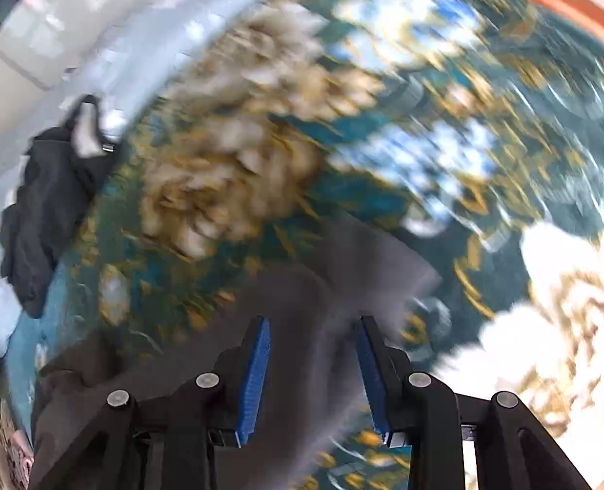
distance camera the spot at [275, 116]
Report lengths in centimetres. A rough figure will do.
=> 31 cm
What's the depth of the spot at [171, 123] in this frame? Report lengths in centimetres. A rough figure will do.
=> 38 cm
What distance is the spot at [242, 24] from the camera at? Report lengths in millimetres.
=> 396 mm
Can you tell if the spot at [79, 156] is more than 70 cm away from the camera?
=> no
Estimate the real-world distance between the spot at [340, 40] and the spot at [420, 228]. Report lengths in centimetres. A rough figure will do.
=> 26 cm
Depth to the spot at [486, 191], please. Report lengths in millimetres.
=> 210 mm
